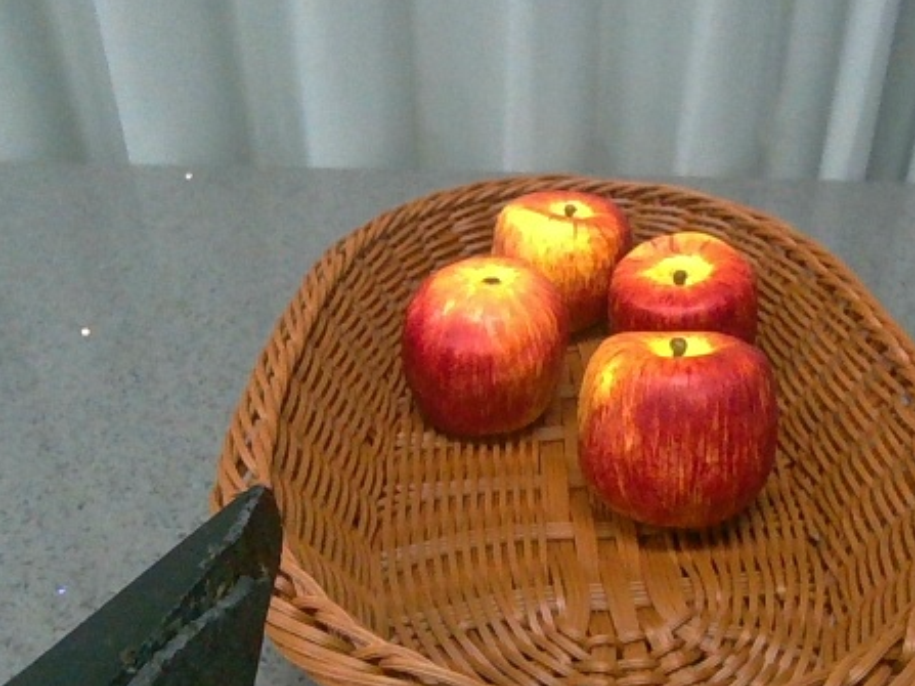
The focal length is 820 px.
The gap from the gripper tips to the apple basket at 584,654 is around seven inches.
